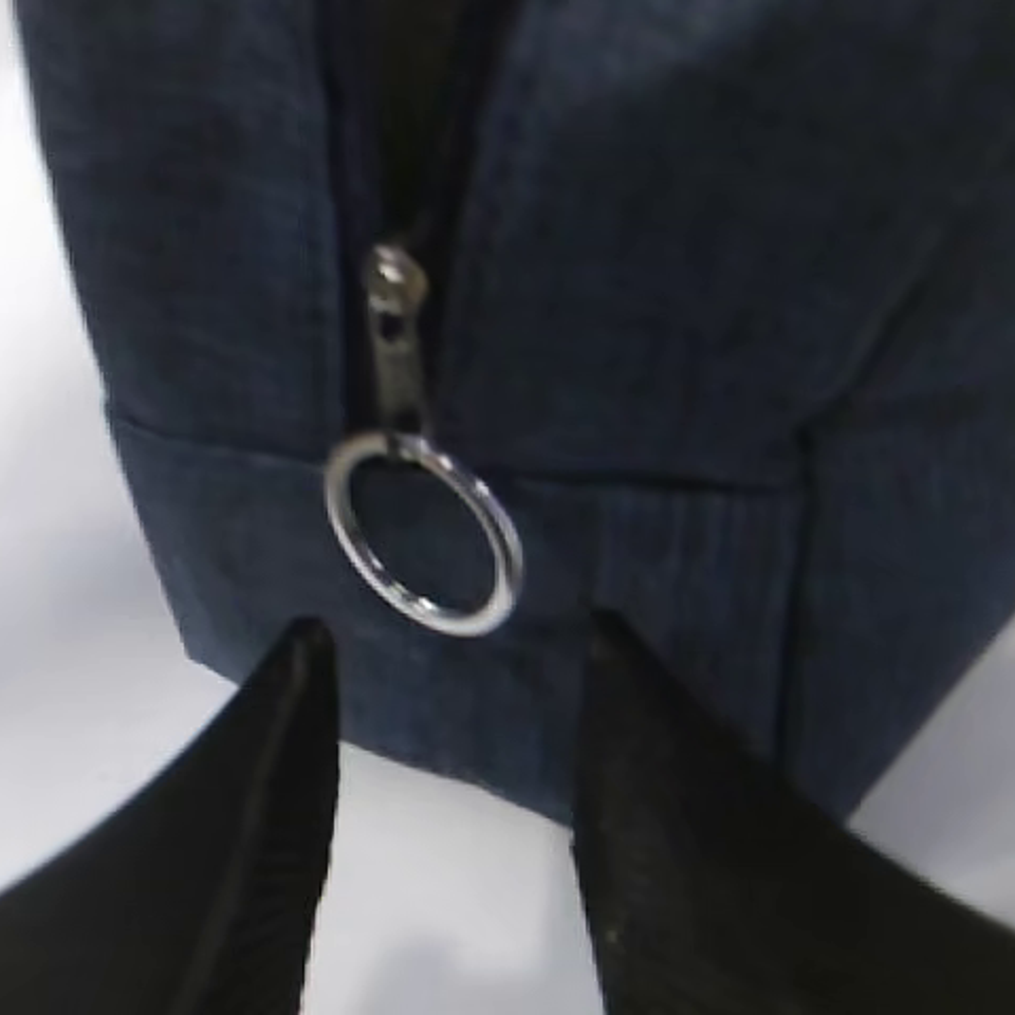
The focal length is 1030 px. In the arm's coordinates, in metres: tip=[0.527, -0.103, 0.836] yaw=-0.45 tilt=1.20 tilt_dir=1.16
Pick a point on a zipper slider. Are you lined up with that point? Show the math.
Zipper slider: at (394, 339)
Going straight down, the gripper lands at: (483, 928)
Error right in the image ≈ -0.003 m
Error up in the image ≈ 0.027 m
Image right, in the arm's axes = (cos(yaw), sin(yaw)) = (cos(-0.45), sin(-0.45)) = (0.900, -0.435)
Image up, in the arm's axes = (-sin(yaw), cos(yaw)) = (0.435, 0.900)
Move = error right × image right + error up × image up = -0.003 × (0.900, -0.435) + 0.027 × (0.435, 0.900) = (0.009, 0.026) m
New position = tip + move = (0.527, -0.103) + (0.009, 0.026) = (0.536, -0.077) m
Distance to move = √(0.009² + 0.026²) = 0.028 m
Lined up (within 0.02 m)? 0.028 ≥ 0.02, so no
